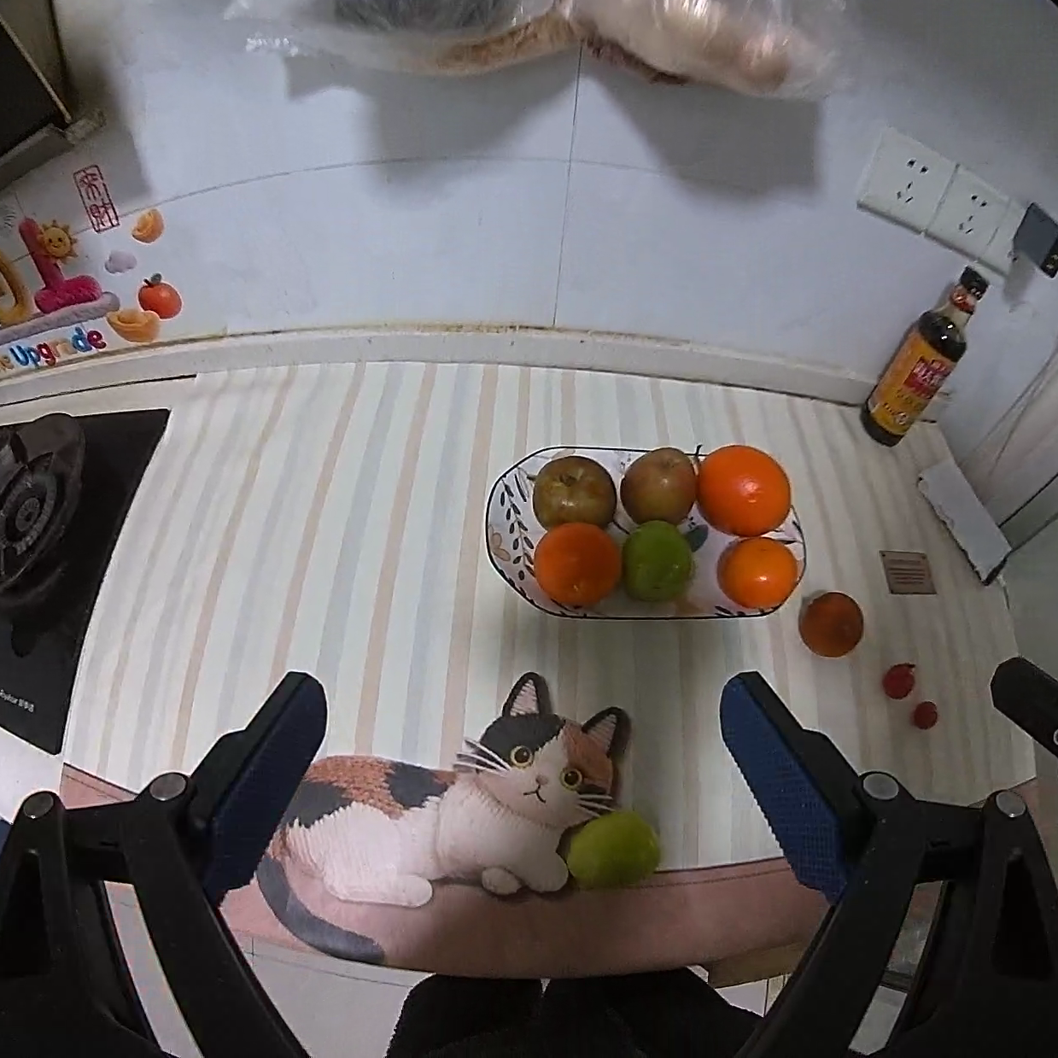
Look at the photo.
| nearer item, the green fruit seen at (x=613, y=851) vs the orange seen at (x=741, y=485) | The green fruit |
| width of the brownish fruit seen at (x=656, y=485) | 6.1 cm |
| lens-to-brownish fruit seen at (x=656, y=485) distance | 39.7 cm |
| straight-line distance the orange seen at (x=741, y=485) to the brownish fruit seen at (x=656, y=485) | 7.1 cm |
